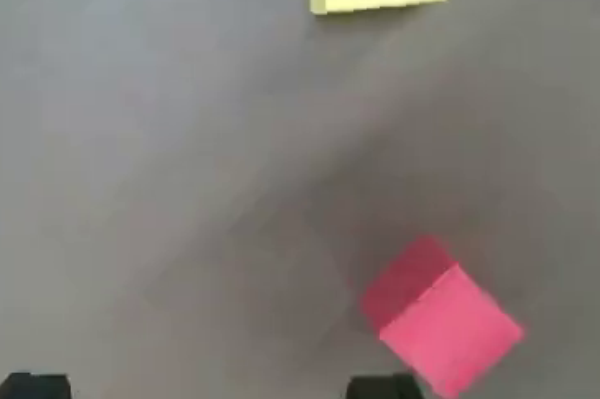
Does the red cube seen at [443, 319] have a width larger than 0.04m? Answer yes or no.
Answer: Yes.
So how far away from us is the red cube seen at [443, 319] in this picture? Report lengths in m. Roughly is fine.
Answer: Approximately 0.35m.
